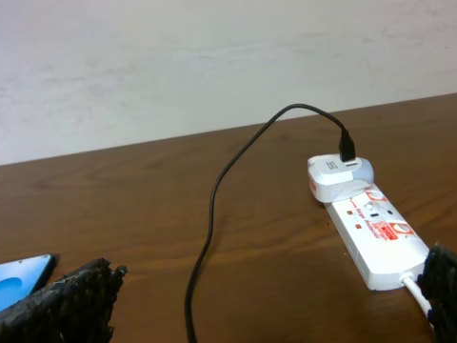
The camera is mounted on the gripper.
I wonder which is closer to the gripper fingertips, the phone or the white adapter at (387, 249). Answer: white adapter
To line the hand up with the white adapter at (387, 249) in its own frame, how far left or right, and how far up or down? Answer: right by 11.6 cm / down by 11.0 cm
